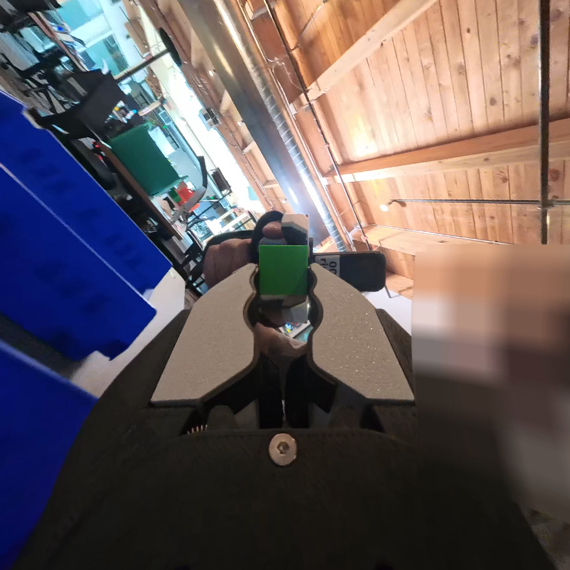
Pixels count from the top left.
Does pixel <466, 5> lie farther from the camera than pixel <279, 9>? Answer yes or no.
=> no
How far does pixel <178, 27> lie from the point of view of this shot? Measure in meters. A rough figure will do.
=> 4.8 metres
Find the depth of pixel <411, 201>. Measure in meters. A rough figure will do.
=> 3.4 metres
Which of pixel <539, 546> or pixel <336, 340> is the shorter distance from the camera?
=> pixel <539, 546>
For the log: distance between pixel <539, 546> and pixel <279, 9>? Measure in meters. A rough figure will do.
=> 4.9 metres
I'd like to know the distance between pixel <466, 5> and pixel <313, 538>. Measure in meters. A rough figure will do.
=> 3.1 metres
